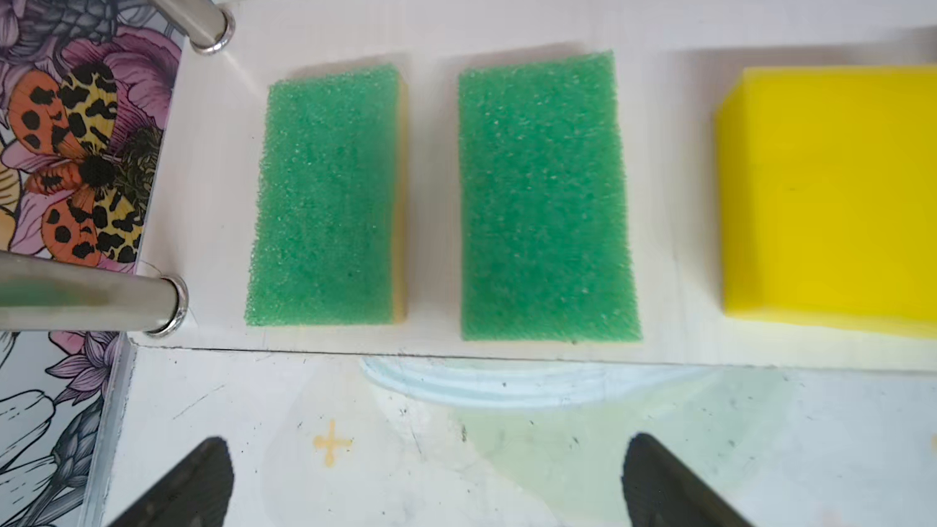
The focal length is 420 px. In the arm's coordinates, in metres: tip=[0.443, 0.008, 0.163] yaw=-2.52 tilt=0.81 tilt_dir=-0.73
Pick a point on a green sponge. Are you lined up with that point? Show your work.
Green sponge: pixel (546, 257)
Spot straight below the gripper: (487, 410)
Offset right in the picture ≈ 0.033 m
Offset up in the picture ≈ 0.059 m
Picture right, in the arm's axes = (cos(yaw), sin(yaw)) = (cos(-2.52), sin(-2.52)) = (-0.813, -0.582)
Picture up, in the arm's axes = (-sin(yaw), cos(yaw)) = (0.582, -0.813)
Move = offset right · picture right + offset up · picture up = 0.033 · (-0.813, -0.582) + 0.059 · (0.582, -0.813) = (0.008, -0.067) m
Target = tip + move = (0.443, 0.008) + (0.008, -0.067) = (0.451, -0.059) m
Distance to move = √(0.008² + (-0.067)²) = 0.067 m
Lined up (within 0.02 m)? 0.067 ≥ 0.02, so no
